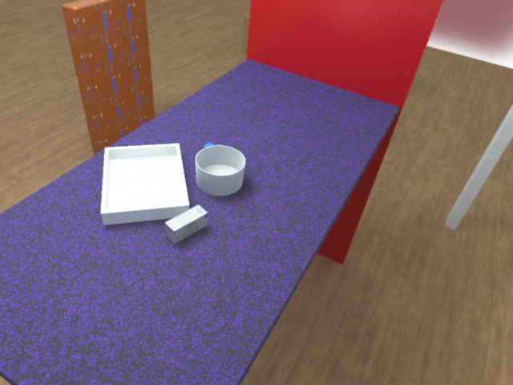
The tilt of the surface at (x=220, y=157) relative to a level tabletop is 88°.
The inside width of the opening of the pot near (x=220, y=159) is 12 centimetres.
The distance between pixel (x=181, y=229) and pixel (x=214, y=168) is 26 centimetres.
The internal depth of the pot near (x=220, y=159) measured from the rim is 6 centimetres.
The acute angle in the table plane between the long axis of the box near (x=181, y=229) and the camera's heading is 41°.
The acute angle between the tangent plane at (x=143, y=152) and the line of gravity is 0°.
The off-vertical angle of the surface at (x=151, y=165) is 90°.
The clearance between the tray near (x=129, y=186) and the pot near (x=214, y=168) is 3 centimetres.
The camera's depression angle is 41°.
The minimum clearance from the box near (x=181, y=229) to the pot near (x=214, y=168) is 8 centimetres.
